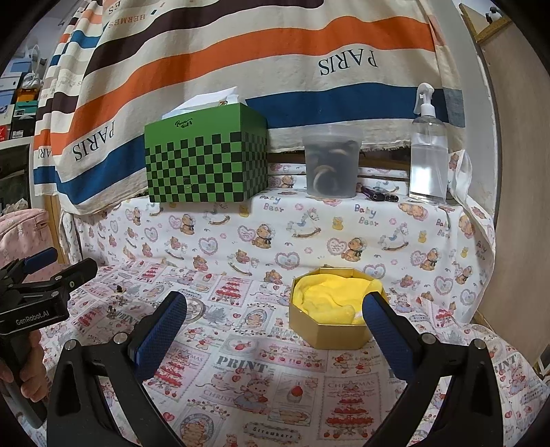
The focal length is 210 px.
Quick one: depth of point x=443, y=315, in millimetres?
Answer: about 225 millimeters
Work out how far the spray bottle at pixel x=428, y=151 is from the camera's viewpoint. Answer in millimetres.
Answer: about 261 millimeters
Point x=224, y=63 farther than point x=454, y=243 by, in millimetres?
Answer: about 71 millimeters
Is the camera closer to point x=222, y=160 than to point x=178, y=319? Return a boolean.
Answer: false
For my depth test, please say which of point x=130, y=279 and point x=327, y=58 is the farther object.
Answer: point x=130, y=279
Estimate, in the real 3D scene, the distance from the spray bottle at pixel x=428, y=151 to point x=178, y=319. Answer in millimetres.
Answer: about 387 millimeters
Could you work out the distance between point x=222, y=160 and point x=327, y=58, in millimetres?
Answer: about 278 millimeters
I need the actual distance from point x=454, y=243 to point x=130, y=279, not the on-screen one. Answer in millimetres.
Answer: about 558 millimeters
